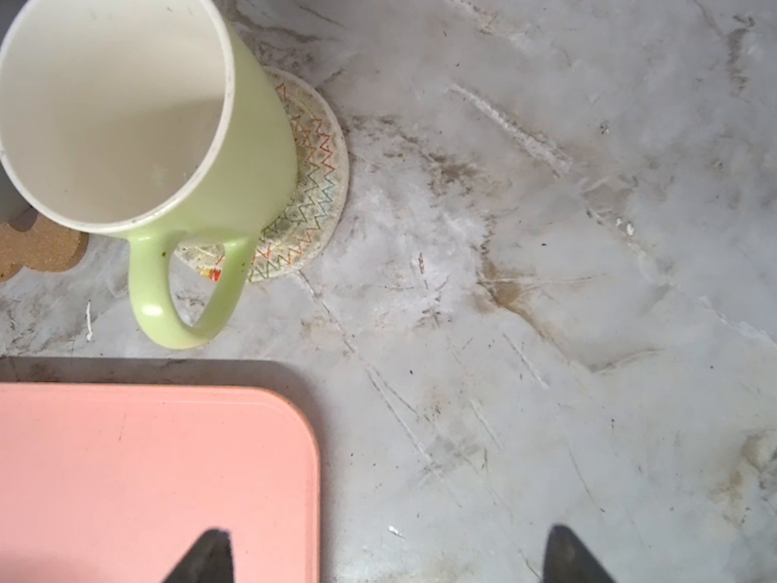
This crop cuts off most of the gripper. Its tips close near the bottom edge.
Q: To center the whitish patterned coaster at column 306, row 185 on the gripper's axis, what sideways and vertical motion is required? Tell me briefly.
A: Jog 42 mm to the left and 3 mm up.
Q: How far are the fingers' ends from the paw-shaped coaster at column 18, row 249? Tell me briefly.
A: It's 271 mm.
Q: Would the gripper still be short of the whitish patterned coaster at column 306, row 185 after advancing 100 mm in the direction it points? True or false?
A: True
